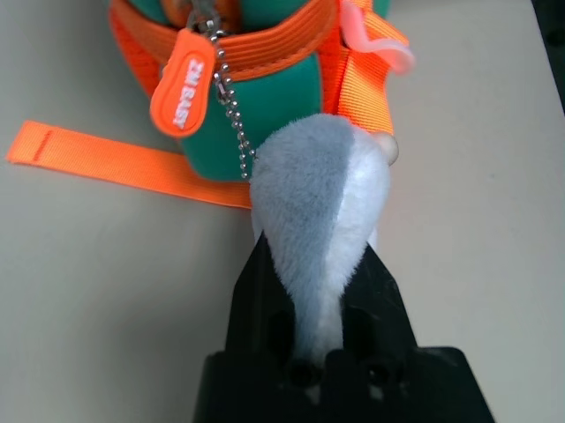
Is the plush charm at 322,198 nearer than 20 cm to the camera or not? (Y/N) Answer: Y
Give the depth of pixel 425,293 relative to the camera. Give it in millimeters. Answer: about 166 mm
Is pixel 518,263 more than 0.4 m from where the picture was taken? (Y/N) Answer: N
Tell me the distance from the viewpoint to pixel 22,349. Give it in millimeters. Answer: about 139 mm
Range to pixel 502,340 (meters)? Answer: about 0.161 m
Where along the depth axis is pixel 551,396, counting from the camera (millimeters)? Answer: about 153 mm
